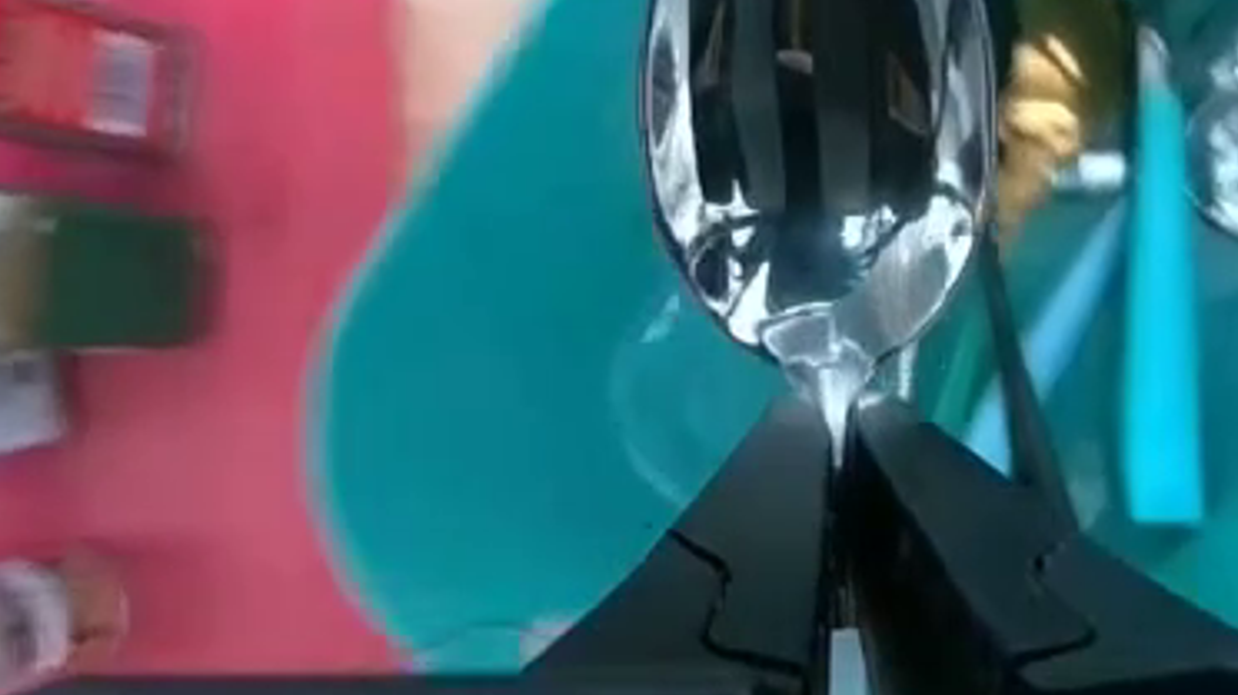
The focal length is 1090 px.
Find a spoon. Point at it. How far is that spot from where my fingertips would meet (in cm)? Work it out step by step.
Where the fingertips would meet: at (858, 454), depth ≈ 10.9 cm
Spoon: at (820, 41), depth ≈ 10.3 cm
Ahead = object depth - fingertip depth = 10.3 - 10.9 = -0.6 cm
Right of the fingertips ≈ -0.4 cm
Down from the fingertips ≈ -4.0 cm
Total distance = sqrt(ahead^2 + right^2 + down^2) = sqrt((-0.6)^2 + (-0.4)^2 + (-4.0)^2) = 4.1 cm
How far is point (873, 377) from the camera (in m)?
0.11
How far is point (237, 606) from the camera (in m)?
0.35
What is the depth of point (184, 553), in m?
0.35
